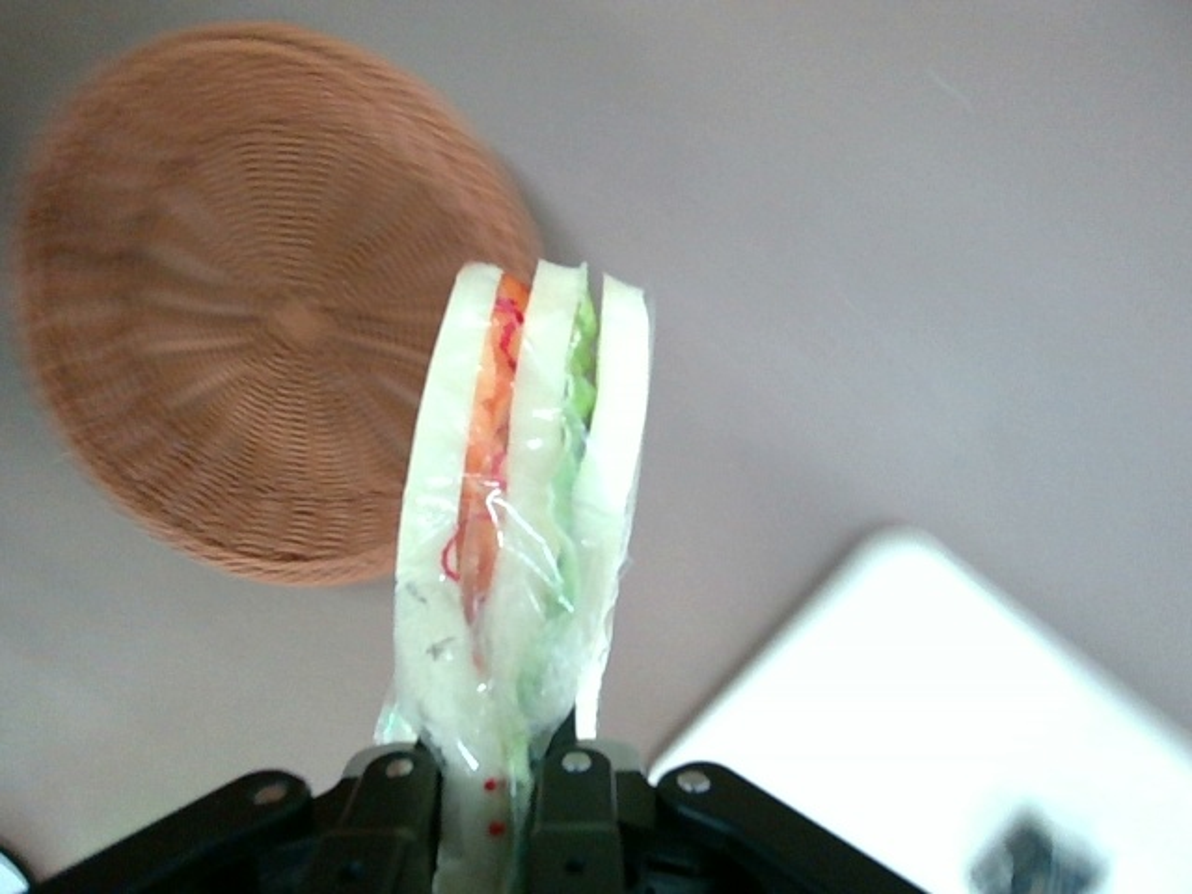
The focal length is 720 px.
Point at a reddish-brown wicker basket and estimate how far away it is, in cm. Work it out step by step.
Location: (257, 205)
Endpoints: (140, 517), (360, 50)
Size in the image = sqrt((360 - 140)^2 + (517 - 50)^2) = 516 px
Actual size ≈ 28.3 cm
Depth = focal length * actual size / size in the image = 720 * 28.3 / 516 = 39.5 cm
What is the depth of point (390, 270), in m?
0.417
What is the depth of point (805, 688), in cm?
47.2
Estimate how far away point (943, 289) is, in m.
0.407
